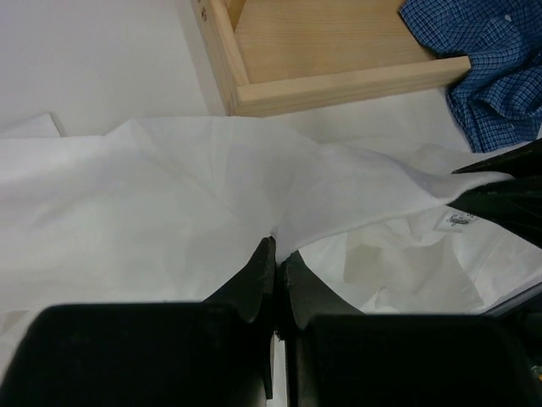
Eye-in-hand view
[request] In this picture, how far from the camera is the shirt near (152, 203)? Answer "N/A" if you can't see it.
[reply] 0.31 m
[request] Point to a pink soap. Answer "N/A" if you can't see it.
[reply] N/A
